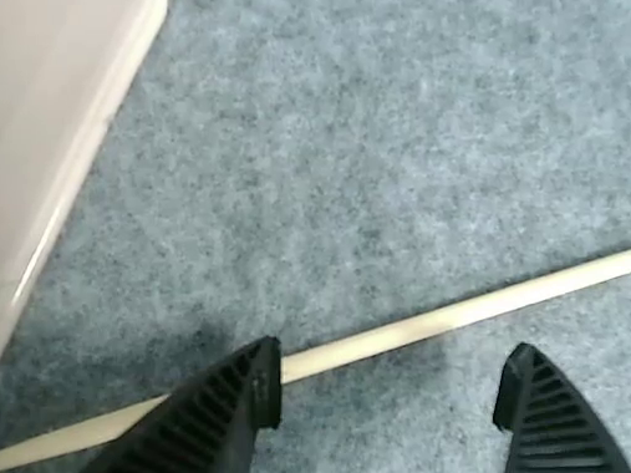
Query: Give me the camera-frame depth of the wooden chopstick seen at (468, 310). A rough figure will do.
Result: About 137 mm.
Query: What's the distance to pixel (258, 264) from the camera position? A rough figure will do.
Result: About 136 mm.
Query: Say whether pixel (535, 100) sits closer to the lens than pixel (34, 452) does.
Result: No.
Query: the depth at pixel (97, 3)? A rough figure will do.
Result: About 125 mm.
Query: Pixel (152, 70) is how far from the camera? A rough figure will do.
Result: About 143 mm.
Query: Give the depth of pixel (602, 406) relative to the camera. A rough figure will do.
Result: About 137 mm.
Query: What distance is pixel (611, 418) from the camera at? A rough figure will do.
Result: About 136 mm.
